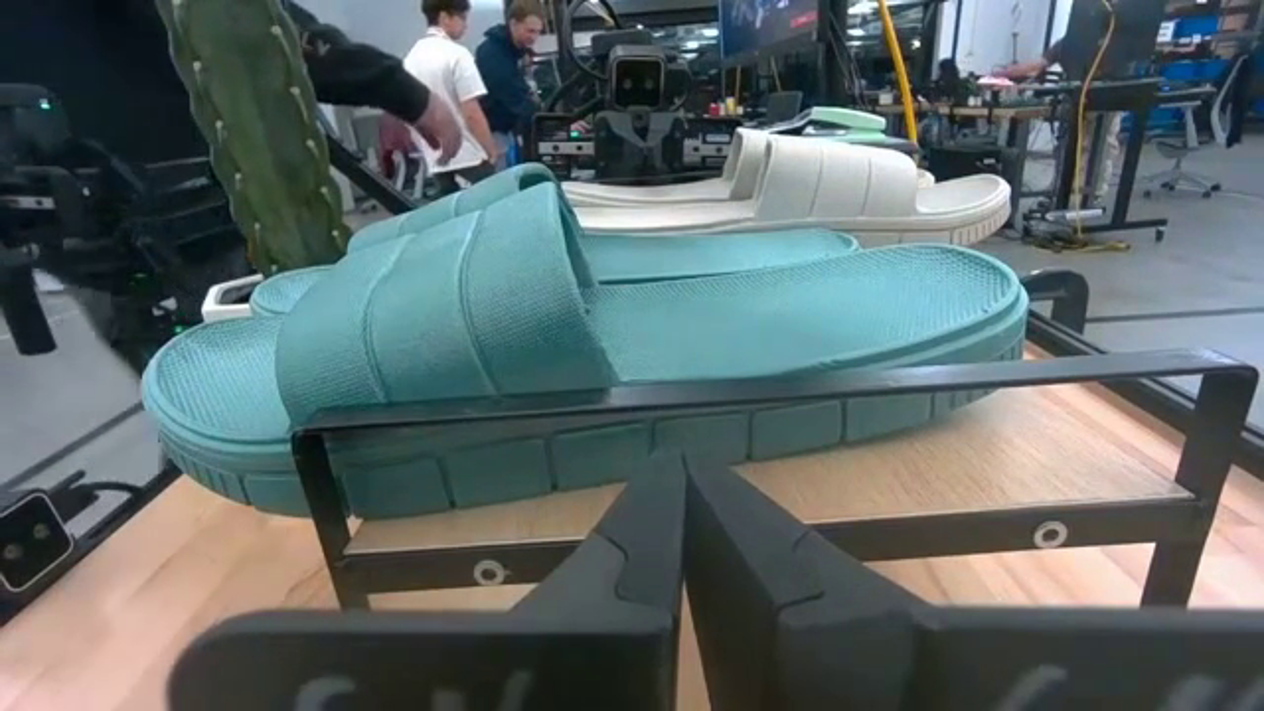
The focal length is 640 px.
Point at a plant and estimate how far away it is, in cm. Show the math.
Location: (234, 36)
Endpoints: (208, 141), (316, 111)
Span in the image = √((316 − 208)² + (141 − 111)²) = 112 px
True span ≈ 6.5 cm
Distance = focal length × true span ÷ span in the image = 640 × 6.5 ÷ 112 = 37.1 cm
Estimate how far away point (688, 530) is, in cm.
8.8
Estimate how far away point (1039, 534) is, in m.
0.148
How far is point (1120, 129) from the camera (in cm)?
442.9
